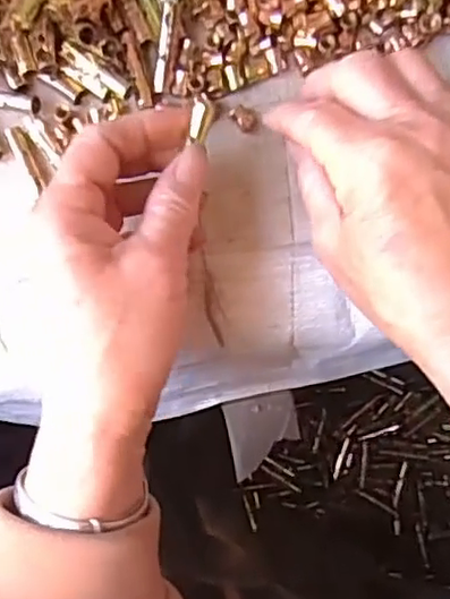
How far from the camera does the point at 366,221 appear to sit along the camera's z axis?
10.73 inches

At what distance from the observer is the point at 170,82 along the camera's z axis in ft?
1.125

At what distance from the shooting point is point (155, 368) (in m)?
0.267

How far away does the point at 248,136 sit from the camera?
342 mm

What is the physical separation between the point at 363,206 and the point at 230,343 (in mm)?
105

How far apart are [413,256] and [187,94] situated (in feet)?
0.461

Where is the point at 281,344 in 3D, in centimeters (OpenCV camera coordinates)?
(2.7, 2.2, 34.7)

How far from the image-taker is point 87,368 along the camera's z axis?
0.259 meters

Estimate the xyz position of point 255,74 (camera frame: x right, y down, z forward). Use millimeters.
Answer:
(14, -104, 341)

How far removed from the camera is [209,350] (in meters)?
0.345

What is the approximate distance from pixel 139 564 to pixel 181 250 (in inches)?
5.06

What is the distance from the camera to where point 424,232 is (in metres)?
0.268

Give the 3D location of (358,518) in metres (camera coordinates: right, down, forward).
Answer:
(0.119, 0.196, 0.631)

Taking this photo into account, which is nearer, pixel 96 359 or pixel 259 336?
pixel 96 359

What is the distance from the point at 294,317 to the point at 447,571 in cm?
41.1

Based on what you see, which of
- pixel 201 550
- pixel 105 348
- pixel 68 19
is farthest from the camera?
pixel 201 550

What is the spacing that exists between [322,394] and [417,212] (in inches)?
15.81

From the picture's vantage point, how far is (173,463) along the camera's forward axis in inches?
24.03

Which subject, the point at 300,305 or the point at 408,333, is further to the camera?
the point at 300,305

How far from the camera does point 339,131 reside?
276 millimetres

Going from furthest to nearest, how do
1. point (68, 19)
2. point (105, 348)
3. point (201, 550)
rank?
point (201, 550), point (68, 19), point (105, 348)

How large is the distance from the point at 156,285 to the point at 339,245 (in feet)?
0.249

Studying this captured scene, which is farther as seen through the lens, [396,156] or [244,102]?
[244,102]
